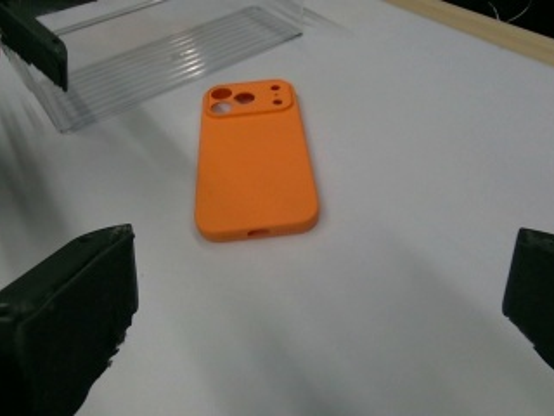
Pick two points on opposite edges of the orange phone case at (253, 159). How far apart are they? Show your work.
Physical span: about 7.4 cm
Opposite edges: (199, 165), (307, 154)
Span in the image = sqrt((307 - 199)^2 + (165 - 154)^2) = 109 px
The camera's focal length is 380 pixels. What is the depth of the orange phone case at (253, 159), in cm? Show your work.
Distance from the camera = focal length * physical span / span in the image = 380 * 7.4 / 109 = 25.8 cm
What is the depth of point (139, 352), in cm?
18.6
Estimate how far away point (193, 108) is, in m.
0.318
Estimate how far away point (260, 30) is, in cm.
39.8
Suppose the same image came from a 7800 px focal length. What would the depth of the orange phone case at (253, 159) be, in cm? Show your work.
Distance from the camera = focal length * physical span / span in the image = 7800 * 7.4 / 109 = 529.5 cm
